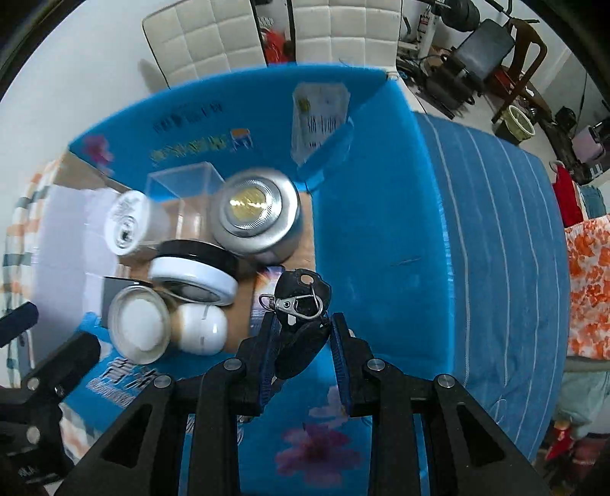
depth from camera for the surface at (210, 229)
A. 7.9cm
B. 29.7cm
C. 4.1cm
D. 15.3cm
D
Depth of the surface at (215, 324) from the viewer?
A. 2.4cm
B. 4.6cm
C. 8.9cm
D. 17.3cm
D
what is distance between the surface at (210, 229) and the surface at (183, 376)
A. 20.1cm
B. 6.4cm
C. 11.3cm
C
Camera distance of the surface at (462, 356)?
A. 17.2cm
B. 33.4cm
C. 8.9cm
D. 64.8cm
A
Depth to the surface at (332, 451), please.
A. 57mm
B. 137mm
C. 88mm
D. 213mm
C
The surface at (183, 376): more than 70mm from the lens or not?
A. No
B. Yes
B
